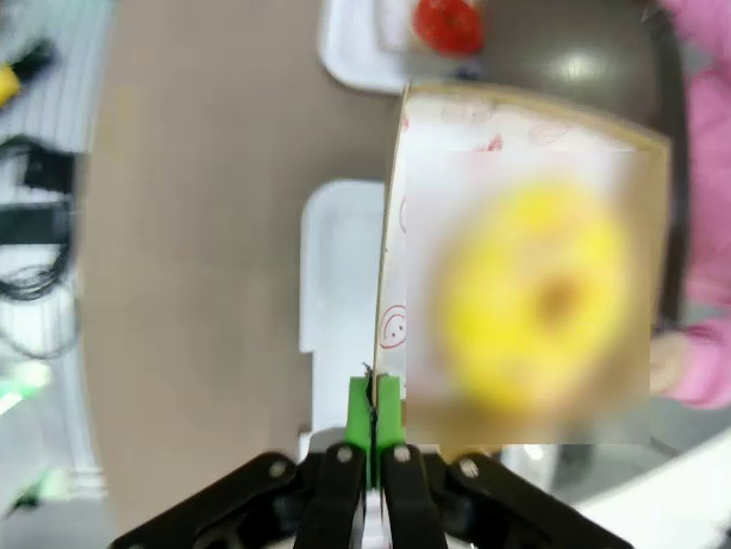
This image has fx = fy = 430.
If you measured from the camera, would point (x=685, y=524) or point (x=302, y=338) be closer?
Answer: point (x=302, y=338)
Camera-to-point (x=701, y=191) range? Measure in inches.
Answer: about 18.1 inches
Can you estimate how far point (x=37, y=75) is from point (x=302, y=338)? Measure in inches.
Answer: about 21.9 inches
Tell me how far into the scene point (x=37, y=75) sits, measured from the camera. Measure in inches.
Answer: about 17.8 inches
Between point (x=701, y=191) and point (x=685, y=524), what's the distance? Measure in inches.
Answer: about 43.0 inches
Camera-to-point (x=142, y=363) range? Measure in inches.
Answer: about 16.7 inches
